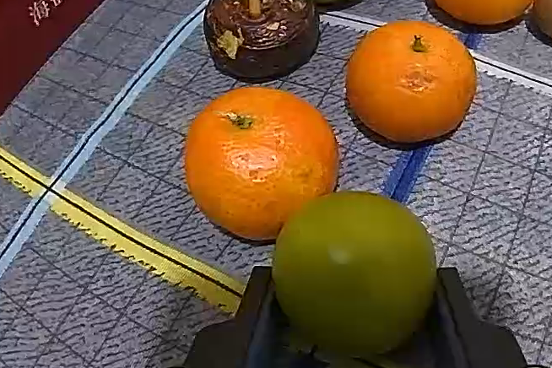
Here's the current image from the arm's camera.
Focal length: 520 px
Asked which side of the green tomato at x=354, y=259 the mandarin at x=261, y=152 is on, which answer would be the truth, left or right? left
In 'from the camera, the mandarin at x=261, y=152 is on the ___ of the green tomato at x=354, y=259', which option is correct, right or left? left
